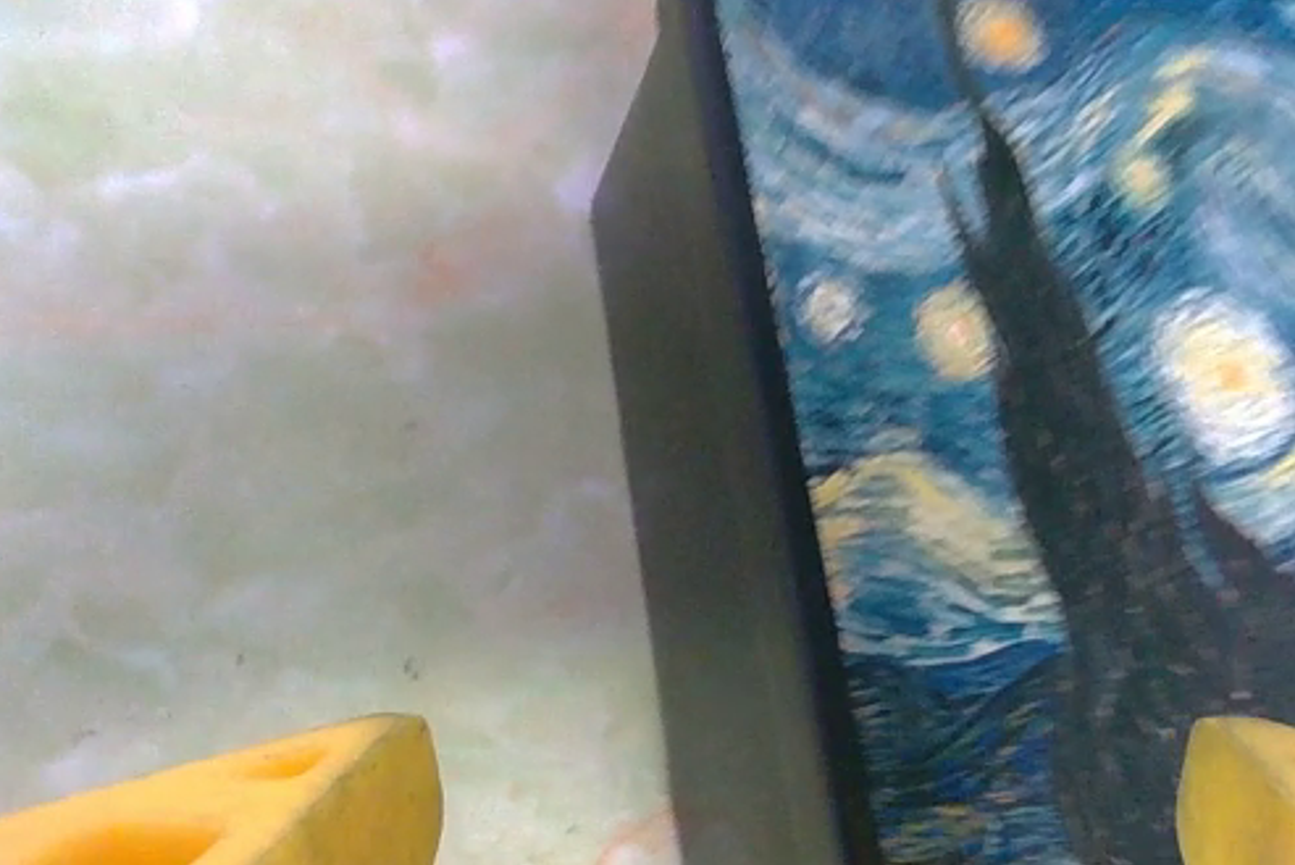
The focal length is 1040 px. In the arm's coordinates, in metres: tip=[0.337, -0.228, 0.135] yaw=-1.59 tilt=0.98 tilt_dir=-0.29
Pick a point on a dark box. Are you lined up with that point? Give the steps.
Dark box: at (1125, 353)
Going straight down, the gripper lands at: (570, 767)
Gap right in the image ≈ 0.070 m
Gap up in the image ≈ 0.064 m
Image right, in the arm's axes = (cos(yaw), sin(yaw)) = (cos(-1.59), sin(-1.59)) = (-0.019, -1.000)
Image up, in the arm's axes = (-sin(yaw), cos(yaw)) = (1.000, -0.019)
Move = gap right × image right + gap up × image up = 0.070 × (-0.019, -1.000) + 0.064 × (1.000, -0.019) = (0.063, -0.071) m
Goal = tip + move = (0.337, -0.228) + (0.063, -0.071) = (0.400, -0.299) m
Length of the move = √(0.063² + (-0.071)²) = 0.095 m
Lined up (within 0.02 m)? 0.095 ≥ 0.02, so no
